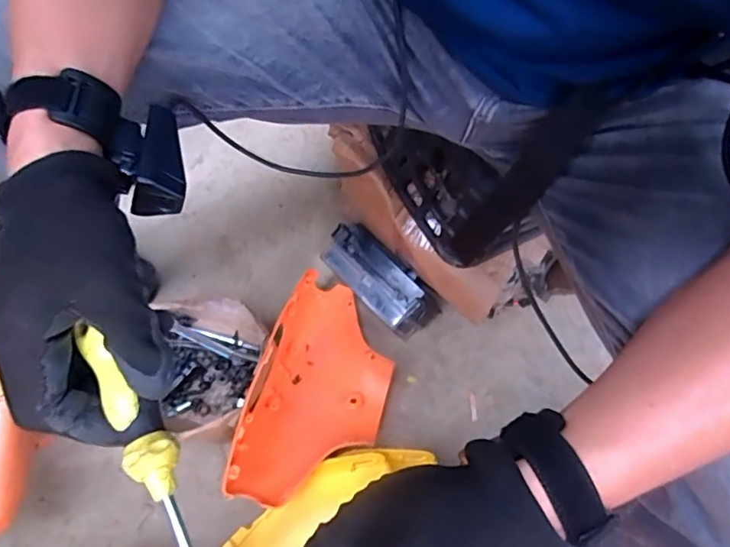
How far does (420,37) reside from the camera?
1.344 feet

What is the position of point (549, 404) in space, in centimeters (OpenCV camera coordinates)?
(25.6, 18.2, 73.2)

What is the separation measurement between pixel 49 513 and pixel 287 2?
26.68 inches

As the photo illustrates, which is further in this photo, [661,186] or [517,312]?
[517,312]

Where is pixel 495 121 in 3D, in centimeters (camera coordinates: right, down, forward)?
(9.9, -11.5, 40.0)

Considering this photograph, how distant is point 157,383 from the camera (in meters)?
0.275

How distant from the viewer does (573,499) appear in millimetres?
234

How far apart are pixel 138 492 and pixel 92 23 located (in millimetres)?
582

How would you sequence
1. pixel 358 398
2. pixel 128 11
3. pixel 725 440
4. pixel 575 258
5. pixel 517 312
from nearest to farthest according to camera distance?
pixel 725 440
pixel 128 11
pixel 575 258
pixel 358 398
pixel 517 312

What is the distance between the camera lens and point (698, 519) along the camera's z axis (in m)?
0.304

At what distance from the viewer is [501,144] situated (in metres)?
0.452

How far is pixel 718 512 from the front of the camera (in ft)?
0.927

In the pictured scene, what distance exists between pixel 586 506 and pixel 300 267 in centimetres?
62.9

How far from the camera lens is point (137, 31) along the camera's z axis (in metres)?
0.339

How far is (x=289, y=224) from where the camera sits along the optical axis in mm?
845

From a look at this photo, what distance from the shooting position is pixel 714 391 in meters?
0.236

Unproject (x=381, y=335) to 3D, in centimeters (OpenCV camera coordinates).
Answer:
(2.5, 9.1, 77.6)

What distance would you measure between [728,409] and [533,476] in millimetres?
92

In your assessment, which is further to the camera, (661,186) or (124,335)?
(661,186)

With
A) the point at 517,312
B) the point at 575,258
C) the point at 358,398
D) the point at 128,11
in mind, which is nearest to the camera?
the point at 128,11

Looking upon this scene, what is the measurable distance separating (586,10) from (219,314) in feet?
1.994

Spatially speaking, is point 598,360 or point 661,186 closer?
point 661,186

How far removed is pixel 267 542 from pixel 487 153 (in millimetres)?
516
